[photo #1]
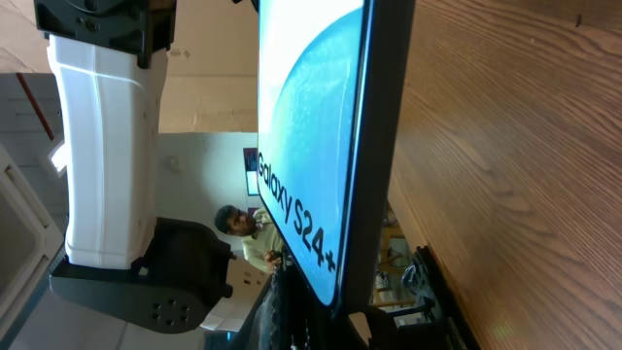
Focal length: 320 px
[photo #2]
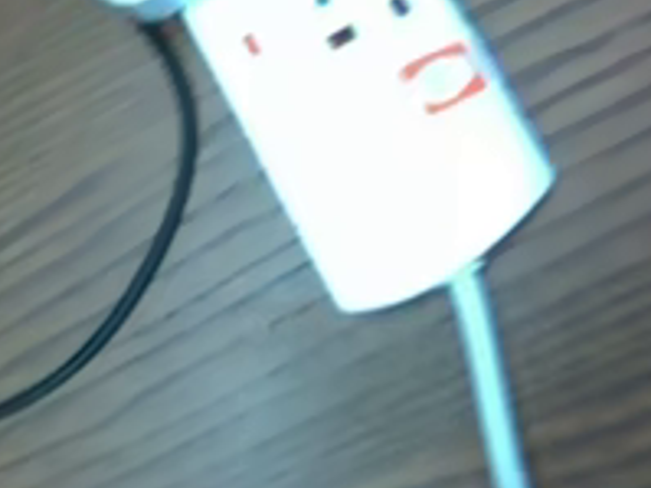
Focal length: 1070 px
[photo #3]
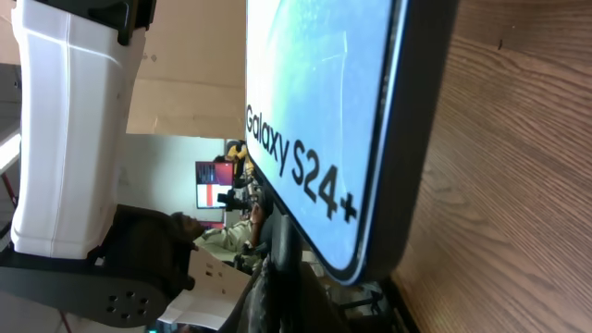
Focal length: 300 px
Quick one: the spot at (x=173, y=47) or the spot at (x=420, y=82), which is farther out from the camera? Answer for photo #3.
The spot at (x=173, y=47) sits farther back.
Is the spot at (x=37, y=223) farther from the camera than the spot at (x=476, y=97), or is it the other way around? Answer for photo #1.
It would be the spot at (x=37, y=223).
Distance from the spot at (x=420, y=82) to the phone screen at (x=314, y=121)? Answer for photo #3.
I'd say 0.020 m.
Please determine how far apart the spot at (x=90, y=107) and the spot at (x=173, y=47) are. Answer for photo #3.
The distance is about 0.595 m.
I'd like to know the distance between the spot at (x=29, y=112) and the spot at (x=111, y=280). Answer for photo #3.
Estimated: 0.141 m.
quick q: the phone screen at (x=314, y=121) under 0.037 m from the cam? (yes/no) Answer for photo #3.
No.
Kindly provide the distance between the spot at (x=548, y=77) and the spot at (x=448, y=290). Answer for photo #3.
My estimate is 0.255 m.
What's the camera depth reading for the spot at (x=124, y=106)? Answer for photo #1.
The depth is 0.207 m.
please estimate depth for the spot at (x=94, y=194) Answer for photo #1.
That's 0.232 m.
